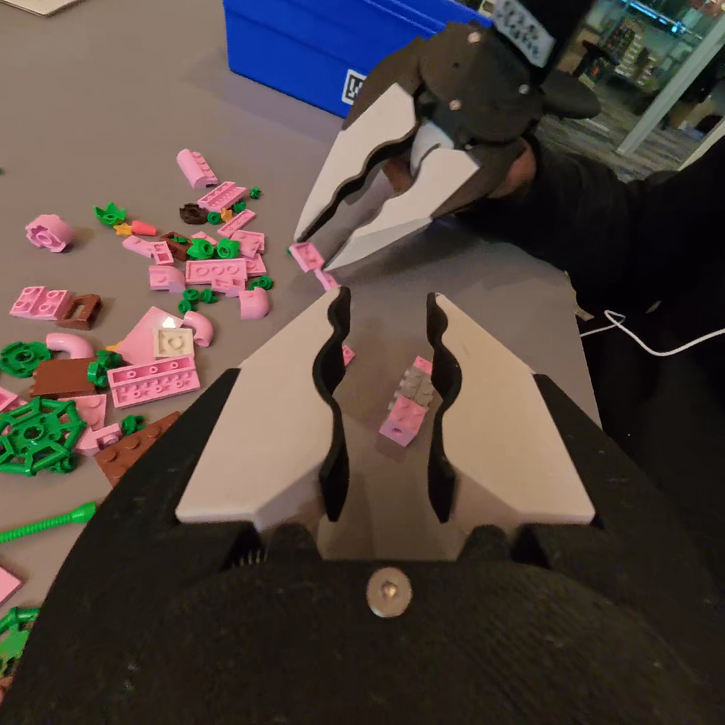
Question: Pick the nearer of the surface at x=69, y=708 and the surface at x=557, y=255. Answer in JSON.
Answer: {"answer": "surface at x=69, y=708"}

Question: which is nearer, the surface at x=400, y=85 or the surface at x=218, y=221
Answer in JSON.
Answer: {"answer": "surface at x=400, y=85"}

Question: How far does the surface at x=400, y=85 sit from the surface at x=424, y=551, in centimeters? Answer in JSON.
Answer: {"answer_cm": 23.7}

